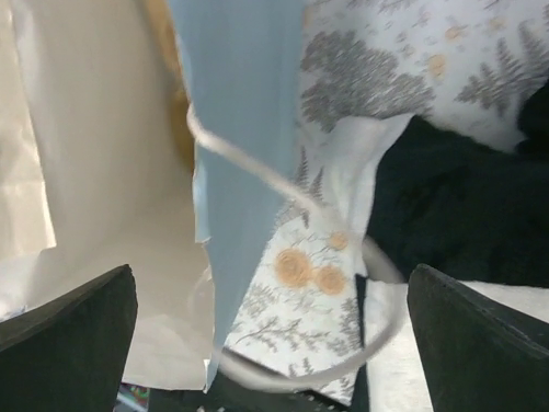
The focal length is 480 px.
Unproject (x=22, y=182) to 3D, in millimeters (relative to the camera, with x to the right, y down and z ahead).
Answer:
(-131, -12, 244)

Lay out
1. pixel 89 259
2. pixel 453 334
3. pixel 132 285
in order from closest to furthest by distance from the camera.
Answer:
1. pixel 453 334
2. pixel 132 285
3. pixel 89 259

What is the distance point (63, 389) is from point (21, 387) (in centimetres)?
1.7

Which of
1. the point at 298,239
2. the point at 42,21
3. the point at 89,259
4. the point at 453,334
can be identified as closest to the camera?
the point at 453,334

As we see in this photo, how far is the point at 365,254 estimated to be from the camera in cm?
33.3

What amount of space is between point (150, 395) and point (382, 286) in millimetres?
404

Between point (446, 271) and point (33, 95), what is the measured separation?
9.45 inches

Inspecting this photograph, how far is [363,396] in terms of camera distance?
35.2cm

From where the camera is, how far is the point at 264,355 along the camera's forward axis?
19.61 inches

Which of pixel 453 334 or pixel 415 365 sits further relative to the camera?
pixel 415 365

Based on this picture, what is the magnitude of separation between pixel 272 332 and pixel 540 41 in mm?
352

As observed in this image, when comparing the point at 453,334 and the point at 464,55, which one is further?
the point at 464,55

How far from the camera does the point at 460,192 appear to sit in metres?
0.29

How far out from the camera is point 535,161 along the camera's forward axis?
292 mm

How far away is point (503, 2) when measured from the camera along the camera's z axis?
0.36 metres

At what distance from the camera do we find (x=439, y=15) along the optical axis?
0.39 metres

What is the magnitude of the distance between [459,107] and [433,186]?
114 mm

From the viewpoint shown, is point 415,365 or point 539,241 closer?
point 539,241

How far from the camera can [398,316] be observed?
0.29m

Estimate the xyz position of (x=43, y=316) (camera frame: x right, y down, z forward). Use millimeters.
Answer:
(-50, 24, 100)

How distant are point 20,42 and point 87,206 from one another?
0.10 meters

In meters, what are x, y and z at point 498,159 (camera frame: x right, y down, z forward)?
(0.145, -0.030, 0.307)

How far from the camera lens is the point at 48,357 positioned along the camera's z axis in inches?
3.59
